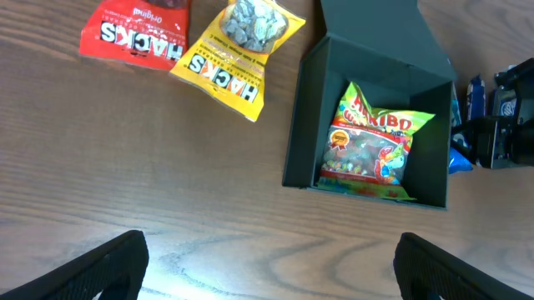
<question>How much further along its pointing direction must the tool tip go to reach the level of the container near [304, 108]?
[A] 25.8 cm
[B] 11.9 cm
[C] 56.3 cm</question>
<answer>A</answer>
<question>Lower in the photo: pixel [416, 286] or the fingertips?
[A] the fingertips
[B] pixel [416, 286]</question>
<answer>B</answer>
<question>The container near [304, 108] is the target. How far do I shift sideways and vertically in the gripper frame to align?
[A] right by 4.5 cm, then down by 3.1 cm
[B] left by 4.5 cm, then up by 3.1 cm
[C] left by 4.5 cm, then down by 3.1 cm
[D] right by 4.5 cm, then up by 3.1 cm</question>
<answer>A</answer>
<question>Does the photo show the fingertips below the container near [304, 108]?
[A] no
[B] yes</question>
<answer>B</answer>
